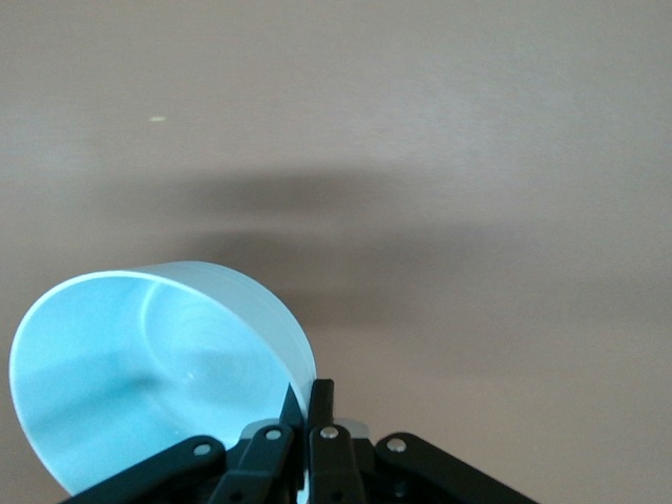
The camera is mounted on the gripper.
Question: From the camera, how far is the sky-blue bowl at pixel (x=137, y=379)?
Answer: 0.20 m, roughly.

Question: I want to know how far the surface at (x=317, y=103) is from the sky-blue bowl at pixel (x=137, y=379).
Answer: I'd say 0.21 m.

Question: Camera distance of the surface at (x=600, y=398)?
Answer: It's about 0.32 m away.

Question: The surface at (x=357, y=286) — depth?
Answer: The camera is 0.32 m from the surface at (x=357, y=286).

Question: How far from the camera would you say the surface at (x=317, y=103) is?
Answer: About 0.29 m.

Question: The surface at (x=130, y=375) is how far from the camera?
Answer: 0.19 m from the camera.

